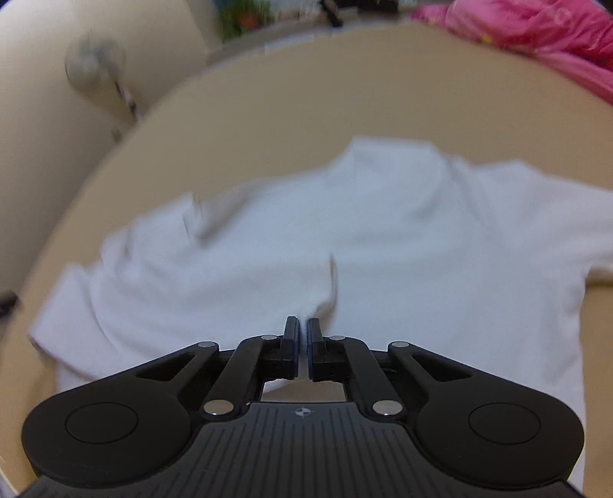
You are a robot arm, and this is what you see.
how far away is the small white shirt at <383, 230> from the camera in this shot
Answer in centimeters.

About 23.2 cm.

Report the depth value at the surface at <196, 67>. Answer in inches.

Its depth is about 61.0 in.

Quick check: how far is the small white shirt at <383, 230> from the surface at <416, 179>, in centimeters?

approx 6.8 cm

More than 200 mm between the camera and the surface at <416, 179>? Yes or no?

Yes.

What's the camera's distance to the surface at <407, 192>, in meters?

Close to 0.248 m.

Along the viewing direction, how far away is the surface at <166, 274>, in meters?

Maybe 0.272 m.

